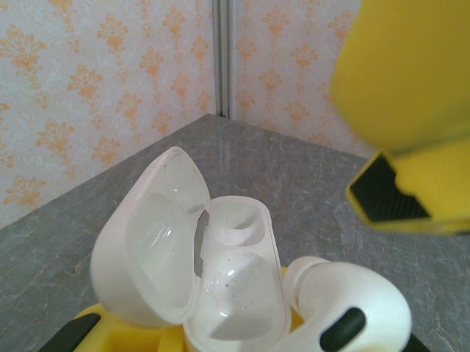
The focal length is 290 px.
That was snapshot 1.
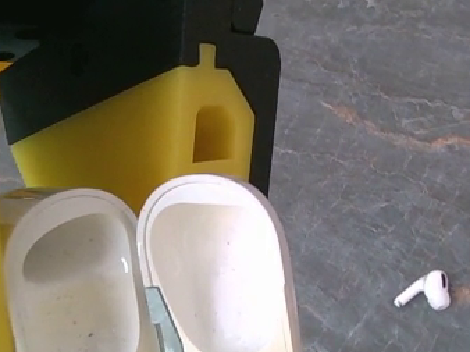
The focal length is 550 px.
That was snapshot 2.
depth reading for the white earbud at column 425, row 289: 30cm.
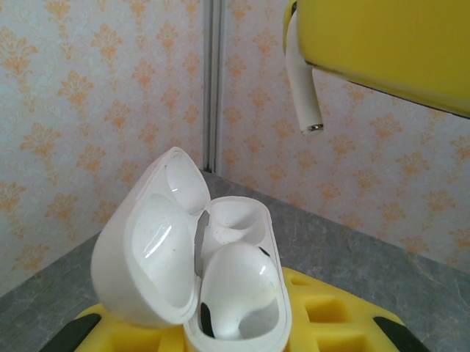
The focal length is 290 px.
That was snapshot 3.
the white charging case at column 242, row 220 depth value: 9cm.
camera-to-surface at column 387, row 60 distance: 5cm.
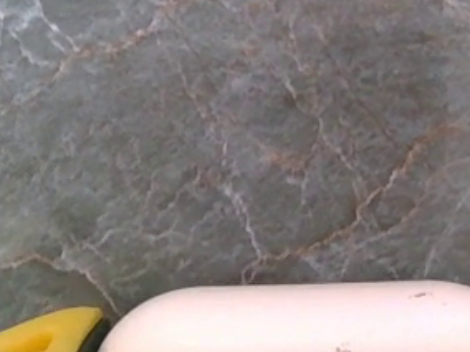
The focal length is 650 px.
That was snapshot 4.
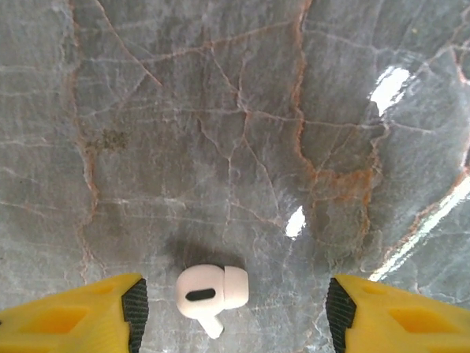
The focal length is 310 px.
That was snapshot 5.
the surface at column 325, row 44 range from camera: 6cm.
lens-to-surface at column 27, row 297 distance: 11cm.
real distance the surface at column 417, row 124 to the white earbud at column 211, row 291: 7cm.
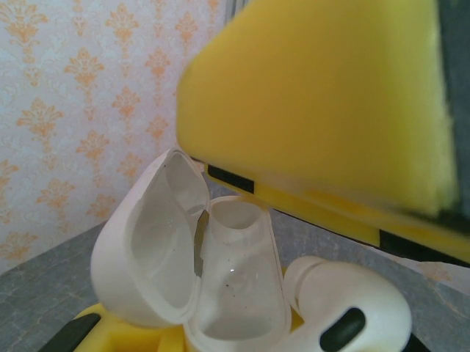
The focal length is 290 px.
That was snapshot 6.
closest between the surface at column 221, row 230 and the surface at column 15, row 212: The surface at column 221, row 230.
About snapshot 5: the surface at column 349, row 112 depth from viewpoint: 7cm.
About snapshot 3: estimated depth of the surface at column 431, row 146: 54cm.
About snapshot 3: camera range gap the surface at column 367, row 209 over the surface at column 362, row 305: 60cm.
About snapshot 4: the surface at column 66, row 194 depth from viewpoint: 10cm.
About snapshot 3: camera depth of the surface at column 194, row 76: 69cm.
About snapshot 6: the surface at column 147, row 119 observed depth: 55cm.
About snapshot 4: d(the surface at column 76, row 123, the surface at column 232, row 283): 3cm.
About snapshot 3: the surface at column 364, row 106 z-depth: 58cm.
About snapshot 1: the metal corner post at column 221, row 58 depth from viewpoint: 69cm.
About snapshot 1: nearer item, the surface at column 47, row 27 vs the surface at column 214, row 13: The surface at column 47, row 27.
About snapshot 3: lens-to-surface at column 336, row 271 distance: 53cm.
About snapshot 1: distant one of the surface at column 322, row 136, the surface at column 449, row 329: The surface at column 322, row 136.
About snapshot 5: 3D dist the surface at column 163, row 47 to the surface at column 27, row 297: 11cm.
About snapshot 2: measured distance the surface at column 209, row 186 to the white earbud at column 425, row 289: 25cm.
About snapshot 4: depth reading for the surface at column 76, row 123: 10cm.
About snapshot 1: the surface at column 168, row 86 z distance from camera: 60cm.
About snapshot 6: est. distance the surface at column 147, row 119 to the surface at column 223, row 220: 50cm.
